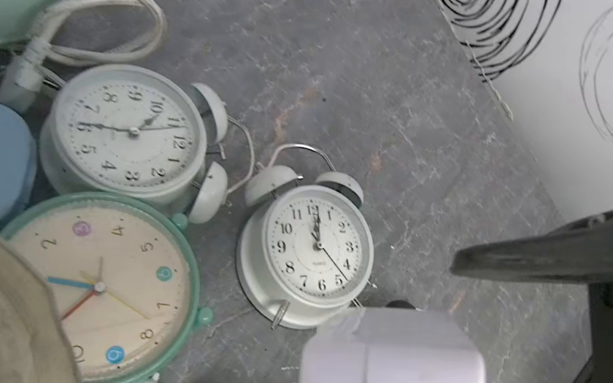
Question: Which has more distance from the camera: the spot at pixel column 105, row 264 or the spot at pixel column 283, row 47?
Answer: the spot at pixel column 283, row 47

Question: Which of the two, the spot at pixel column 400, row 72 or the spot at pixel column 271, row 247, is further from the camera?
Answer: the spot at pixel column 400, row 72

Question: Work out which of the spot at pixel column 349, row 4 and the spot at pixel column 473, row 38 is closer to the camera.
Answer: the spot at pixel column 349, row 4

Question: camera to the spot at pixel column 392, row 135 distance pls
Answer: around 571 millimetres

